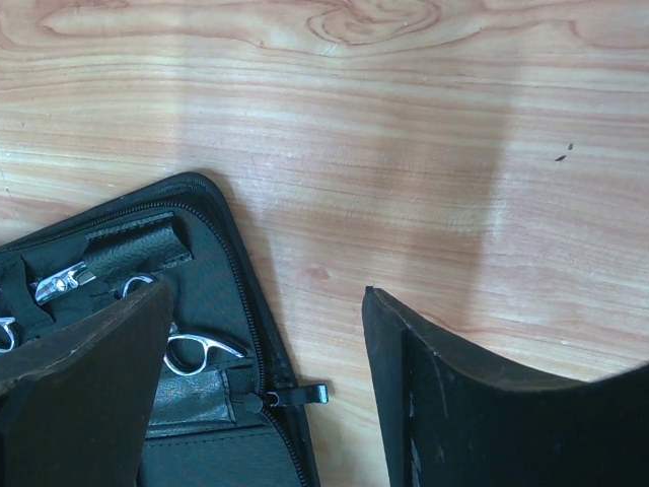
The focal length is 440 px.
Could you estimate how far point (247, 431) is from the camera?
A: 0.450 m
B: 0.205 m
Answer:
B
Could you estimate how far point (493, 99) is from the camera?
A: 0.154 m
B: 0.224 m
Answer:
A
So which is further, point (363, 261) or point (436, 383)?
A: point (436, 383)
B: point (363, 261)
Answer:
B
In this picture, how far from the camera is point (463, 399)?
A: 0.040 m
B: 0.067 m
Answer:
B
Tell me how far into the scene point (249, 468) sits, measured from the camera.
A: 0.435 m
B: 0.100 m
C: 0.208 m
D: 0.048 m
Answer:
C
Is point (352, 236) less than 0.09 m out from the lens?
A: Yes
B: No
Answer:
B
